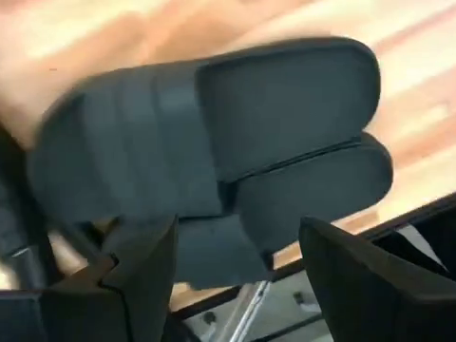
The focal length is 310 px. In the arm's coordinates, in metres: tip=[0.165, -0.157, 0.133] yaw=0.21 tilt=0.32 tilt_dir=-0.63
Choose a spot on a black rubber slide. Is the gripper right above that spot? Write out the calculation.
Black rubber slide: at (165, 129)
Where the gripper would land: (194, 119)
Offset right in the picture ≈ -0.018 m
Offset up in the picture ≈ -0.006 m
Picture right, in the arm's axes = (cos(yaw), sin(yaw)) = (cos(0.21), sin(0.21)) = (0.978, 0.208)
Picture up, in the arm's axes = (-sin(yaw), cos(yaw)) = (-0.208, 0.978)
Move = offset right · picture right + offset up · picture up = -0.018 · (0.978, 0.208) + (-0.006) · (-0.208, 0.978) = (-0.016, -0.010) m
Goal = tip + move = (0.165, -0.157) + (-0.016, -0.010) = (0.149, -0.167) m
Length of the move = √((-0.016)² + (-0.010)²) = 0.019 m
Lined up (within 0.02 m)? 0.019 < 0.02, so yes
